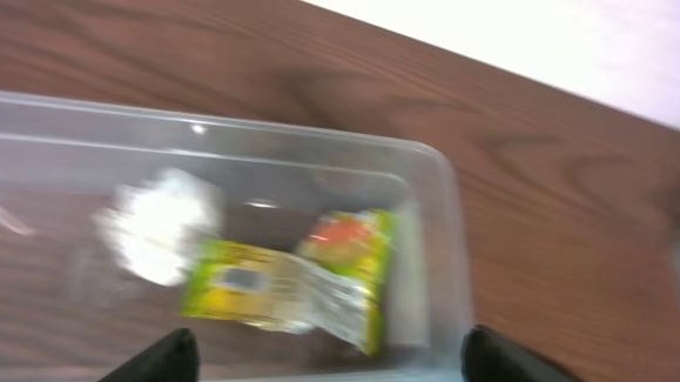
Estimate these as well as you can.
Operator: The crumpled white tissue @ (160, 223) — how wide is it in reality? Measure in cm.
Robot: 7.2 cm
Operator: What is the true 3D distance from the crumpled white tissue @ (160, 223) to the yellow-green wrapper @ (294, 276)? Measure in cm.
Robot: 9.5 cm
